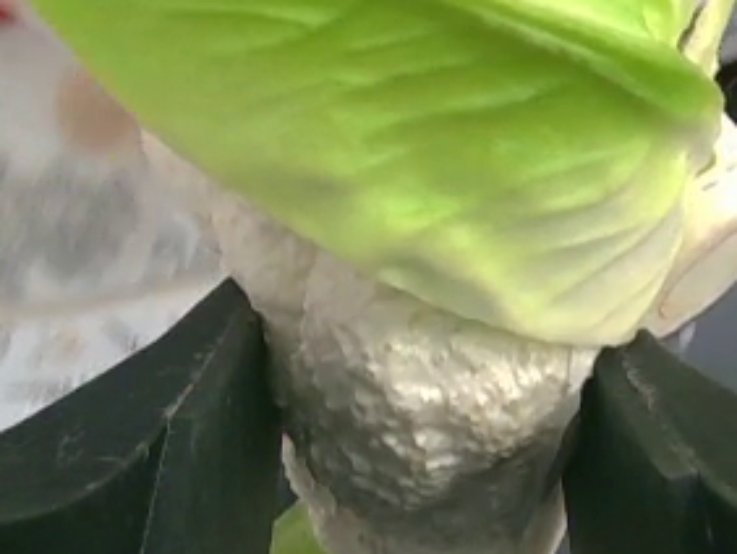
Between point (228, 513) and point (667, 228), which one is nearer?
point (228, 513)

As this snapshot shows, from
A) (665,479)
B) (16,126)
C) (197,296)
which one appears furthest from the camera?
(197,296)

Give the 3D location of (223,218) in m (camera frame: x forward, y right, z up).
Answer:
(0.114, -0.016, 0.007)

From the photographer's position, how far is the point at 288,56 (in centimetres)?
9.1

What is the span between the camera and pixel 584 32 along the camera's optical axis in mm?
87

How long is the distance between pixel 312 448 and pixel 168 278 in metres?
0.312

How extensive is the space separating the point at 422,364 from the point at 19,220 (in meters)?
0.313

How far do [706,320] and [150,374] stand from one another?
0.577 m

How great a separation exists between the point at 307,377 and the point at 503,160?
35 millimetres

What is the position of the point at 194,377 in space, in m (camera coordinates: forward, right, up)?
(0.101, -0.016, -0.009)

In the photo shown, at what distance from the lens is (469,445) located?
0.108 m

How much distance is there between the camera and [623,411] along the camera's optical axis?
0.094 m

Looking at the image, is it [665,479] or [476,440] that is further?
[476,440]

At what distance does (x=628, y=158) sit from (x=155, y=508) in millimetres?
54

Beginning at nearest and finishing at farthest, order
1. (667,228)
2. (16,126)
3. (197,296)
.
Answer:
(667,228) → (16,126) → (197,296)

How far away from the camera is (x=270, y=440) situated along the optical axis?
0.093 meters

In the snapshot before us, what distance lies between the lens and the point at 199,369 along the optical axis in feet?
0.339

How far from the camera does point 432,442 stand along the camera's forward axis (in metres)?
0.107

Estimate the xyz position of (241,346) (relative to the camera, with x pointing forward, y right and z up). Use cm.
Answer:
(11.2, -1.3, -0.7)

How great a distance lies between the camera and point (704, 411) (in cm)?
9.1

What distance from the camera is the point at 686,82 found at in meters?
0.092
